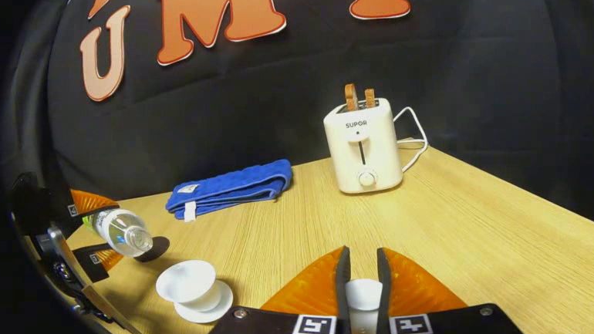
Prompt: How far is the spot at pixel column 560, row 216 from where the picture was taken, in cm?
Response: 17.2 cm

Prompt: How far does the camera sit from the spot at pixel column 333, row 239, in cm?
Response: 33.5 cm

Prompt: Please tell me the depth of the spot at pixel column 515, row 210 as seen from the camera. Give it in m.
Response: 0.232 m

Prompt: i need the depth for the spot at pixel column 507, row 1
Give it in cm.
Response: 30.5 cm

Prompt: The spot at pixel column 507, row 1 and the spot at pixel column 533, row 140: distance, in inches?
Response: 17.0 in

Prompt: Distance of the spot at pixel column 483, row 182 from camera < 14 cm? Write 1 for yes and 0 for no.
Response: 0

